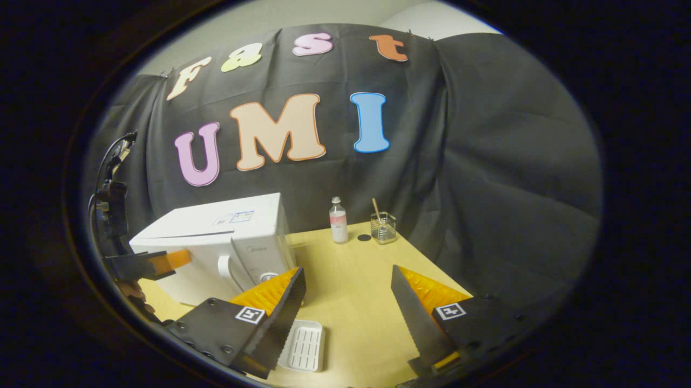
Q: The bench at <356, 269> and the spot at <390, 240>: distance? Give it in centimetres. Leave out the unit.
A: 19.8
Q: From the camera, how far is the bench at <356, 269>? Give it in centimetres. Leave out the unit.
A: 47.7
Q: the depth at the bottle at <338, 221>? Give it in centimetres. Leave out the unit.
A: 60.4
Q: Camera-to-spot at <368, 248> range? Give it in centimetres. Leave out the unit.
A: 58.3
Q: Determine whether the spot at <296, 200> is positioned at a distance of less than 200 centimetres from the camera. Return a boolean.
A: True
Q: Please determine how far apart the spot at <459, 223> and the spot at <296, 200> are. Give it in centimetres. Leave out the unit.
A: 79.1
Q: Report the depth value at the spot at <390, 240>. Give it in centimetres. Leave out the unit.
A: 60.5
